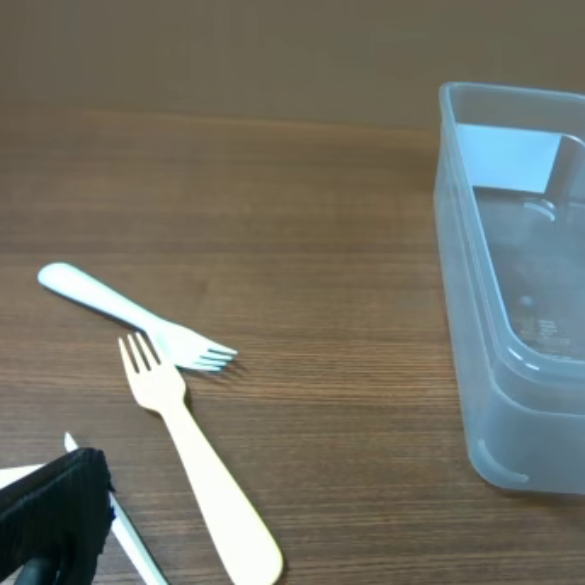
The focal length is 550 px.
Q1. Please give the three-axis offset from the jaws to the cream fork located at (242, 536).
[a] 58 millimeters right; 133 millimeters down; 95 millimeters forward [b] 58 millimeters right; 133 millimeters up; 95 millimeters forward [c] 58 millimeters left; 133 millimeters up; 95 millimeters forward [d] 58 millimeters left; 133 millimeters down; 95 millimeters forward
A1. [d] 58 millimeters left; 133 millimeters down; 95 millimeters forward

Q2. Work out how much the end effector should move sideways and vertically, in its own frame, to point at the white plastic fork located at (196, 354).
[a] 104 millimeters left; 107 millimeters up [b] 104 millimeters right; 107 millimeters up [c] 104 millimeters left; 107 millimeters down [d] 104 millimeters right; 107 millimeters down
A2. [c] 104 millimeters left; 107 millimeters down

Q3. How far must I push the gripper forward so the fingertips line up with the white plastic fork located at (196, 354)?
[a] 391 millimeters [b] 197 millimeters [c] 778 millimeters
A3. [b] 197 millimeters

